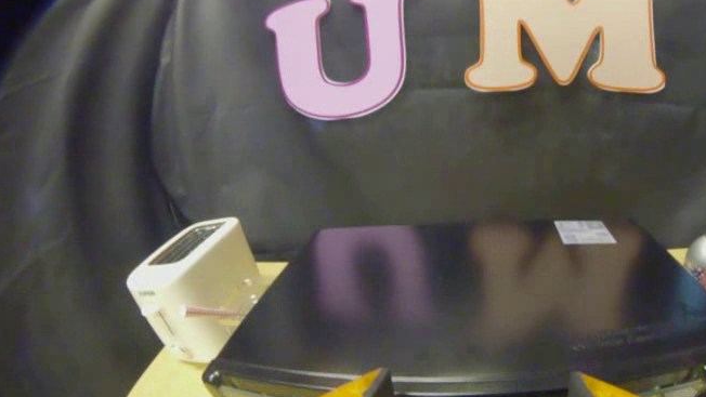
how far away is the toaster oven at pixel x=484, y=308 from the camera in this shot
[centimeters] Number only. 18.7
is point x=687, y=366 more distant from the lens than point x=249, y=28 Nope
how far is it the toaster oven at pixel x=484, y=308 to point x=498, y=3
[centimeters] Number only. 54.6
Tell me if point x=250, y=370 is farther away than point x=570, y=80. Nope
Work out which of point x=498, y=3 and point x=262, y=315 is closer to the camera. point x=262, y=315
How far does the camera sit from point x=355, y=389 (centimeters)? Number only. 12.2
